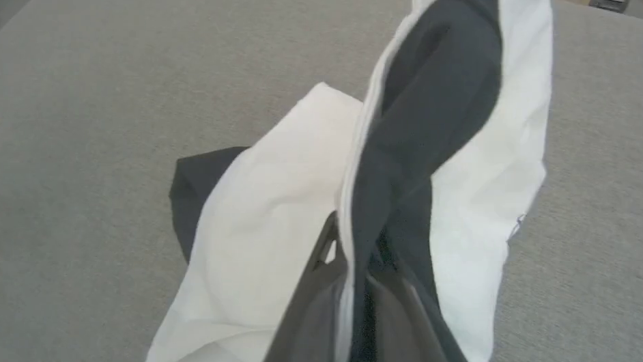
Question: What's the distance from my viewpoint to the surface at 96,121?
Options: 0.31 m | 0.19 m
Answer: 0.31 m

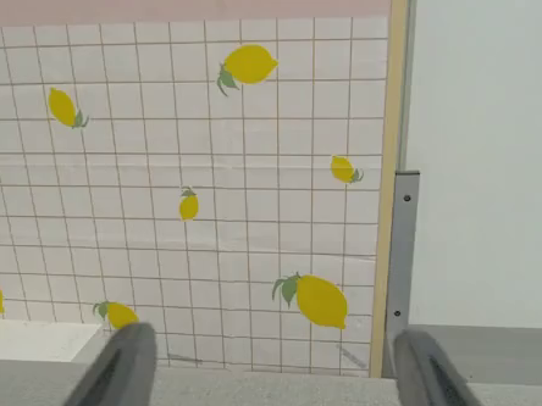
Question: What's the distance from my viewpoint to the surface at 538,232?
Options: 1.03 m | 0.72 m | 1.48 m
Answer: 1.03 m

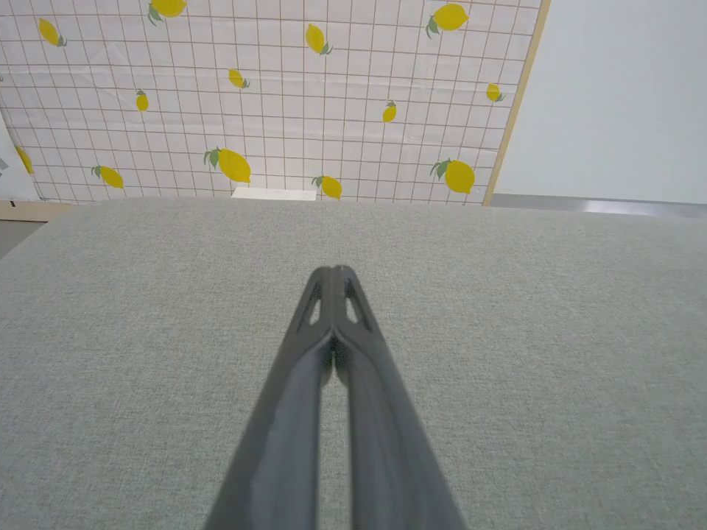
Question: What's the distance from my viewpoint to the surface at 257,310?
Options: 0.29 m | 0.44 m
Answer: 0.29 m

